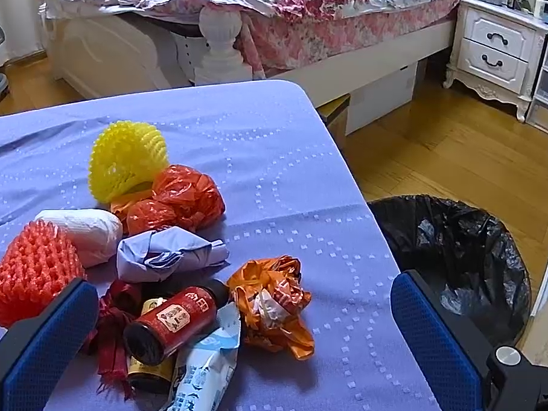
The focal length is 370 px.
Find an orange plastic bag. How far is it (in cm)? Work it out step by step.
Location: (269, 294)
Edges: (243, 320), (311, 299)
Size in pixels = sqrt((311 - 243)^2 + (320 - 299)^2) = 71 px
Real size ≈ 3.6 cm
Depth = focal length * real size / size in pixels = 370 * 3.6 / 71 = 18.8 cm
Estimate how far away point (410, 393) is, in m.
0.158
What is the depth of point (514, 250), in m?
0.378
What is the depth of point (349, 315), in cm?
20.4
